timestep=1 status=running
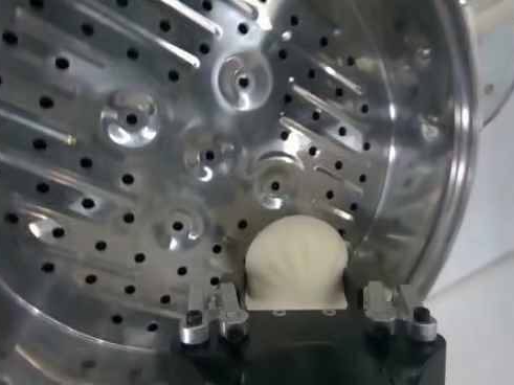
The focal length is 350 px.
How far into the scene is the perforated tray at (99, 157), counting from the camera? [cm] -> 21.0 cm
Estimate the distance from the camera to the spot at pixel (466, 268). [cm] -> 51.6 cm
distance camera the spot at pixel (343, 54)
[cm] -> 23.9 cm
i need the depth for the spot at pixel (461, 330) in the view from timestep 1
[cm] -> 45.3 cm
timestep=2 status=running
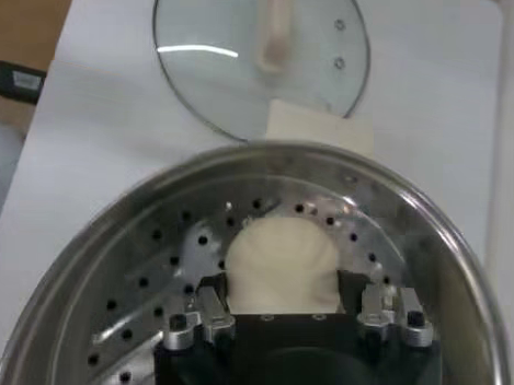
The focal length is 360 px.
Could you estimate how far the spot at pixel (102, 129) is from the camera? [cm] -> 41.3 cm
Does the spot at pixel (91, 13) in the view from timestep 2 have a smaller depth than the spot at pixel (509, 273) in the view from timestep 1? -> Yes
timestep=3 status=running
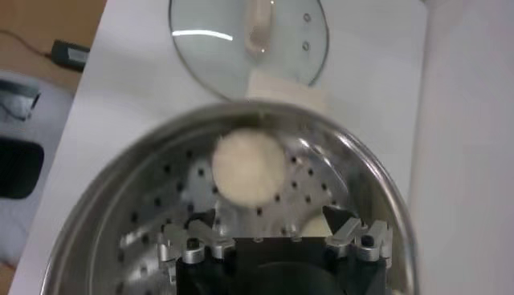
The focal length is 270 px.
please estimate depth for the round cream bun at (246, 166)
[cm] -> 24.0 cm
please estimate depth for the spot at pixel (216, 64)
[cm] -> 44.1 cm
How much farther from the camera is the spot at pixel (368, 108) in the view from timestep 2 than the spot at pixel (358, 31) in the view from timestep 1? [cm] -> 24.7 cm
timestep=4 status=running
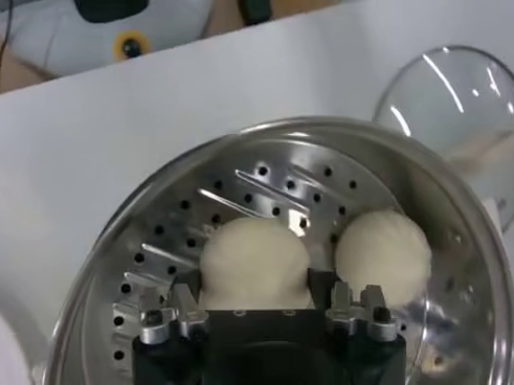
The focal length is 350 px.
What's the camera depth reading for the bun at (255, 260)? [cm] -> 22.6 cm
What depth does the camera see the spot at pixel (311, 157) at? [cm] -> 26.8 cm
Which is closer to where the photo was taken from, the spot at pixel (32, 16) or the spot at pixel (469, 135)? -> The spot at pixel (469, 135)
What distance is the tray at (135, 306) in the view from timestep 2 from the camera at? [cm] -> 24.9 cm
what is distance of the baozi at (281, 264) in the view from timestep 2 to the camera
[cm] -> 23.4 cm
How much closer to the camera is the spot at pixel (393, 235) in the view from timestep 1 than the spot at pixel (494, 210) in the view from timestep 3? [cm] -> 13.3 cm
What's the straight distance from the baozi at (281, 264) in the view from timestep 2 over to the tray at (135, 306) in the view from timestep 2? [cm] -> 10.6 cm
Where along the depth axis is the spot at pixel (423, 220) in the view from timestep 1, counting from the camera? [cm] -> 22.6 cm
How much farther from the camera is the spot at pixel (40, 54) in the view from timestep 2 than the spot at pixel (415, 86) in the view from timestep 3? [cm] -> 61.8 cm
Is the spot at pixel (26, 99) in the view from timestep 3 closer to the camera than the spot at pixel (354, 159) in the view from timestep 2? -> No
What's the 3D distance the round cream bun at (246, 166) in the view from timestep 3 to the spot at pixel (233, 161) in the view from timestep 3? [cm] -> 1.4 cm
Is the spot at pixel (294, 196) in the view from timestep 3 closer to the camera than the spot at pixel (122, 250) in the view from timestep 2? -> No
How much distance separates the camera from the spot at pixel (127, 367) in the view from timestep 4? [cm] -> 23.6 cm
